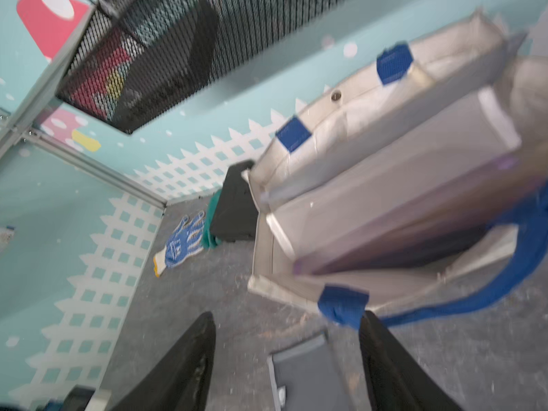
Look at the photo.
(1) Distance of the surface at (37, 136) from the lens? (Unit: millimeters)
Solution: Approximately 666 millimeters.
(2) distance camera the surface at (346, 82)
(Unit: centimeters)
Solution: I'd estimate 27.5 centimeters.
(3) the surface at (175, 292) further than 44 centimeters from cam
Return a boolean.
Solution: true
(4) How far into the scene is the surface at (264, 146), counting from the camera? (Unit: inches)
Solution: Maybe 22.6 inches.
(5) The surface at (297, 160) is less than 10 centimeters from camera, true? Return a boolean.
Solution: false
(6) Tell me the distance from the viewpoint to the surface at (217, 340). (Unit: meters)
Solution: Depth: 0.503 meters.
